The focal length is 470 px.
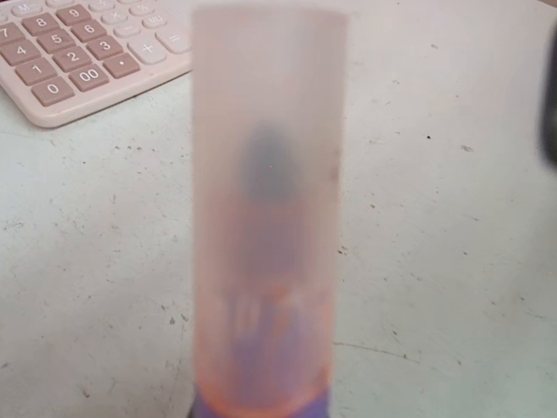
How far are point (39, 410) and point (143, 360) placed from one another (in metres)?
0.04

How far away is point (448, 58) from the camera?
374 millimetres

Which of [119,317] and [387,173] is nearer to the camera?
[119,317]

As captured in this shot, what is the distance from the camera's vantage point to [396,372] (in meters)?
0.20

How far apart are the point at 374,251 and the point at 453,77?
0.19 metres

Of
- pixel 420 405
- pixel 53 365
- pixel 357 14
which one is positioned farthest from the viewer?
pixel 357 14

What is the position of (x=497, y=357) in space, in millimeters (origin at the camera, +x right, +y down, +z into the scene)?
(92, 56, 211)

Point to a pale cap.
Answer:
(269, 141)

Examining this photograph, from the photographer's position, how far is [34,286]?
0.19 m

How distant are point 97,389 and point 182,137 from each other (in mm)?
130

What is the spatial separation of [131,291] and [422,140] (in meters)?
0.20

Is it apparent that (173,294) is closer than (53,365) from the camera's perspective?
No

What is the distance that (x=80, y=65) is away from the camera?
0.25 metres

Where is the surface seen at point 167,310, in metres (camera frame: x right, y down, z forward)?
(-0.045, 0.037, 0.192)

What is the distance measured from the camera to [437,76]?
353mm

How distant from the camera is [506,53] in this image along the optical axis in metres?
0.40

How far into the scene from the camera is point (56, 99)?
23.4 cm

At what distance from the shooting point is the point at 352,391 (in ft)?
0.62
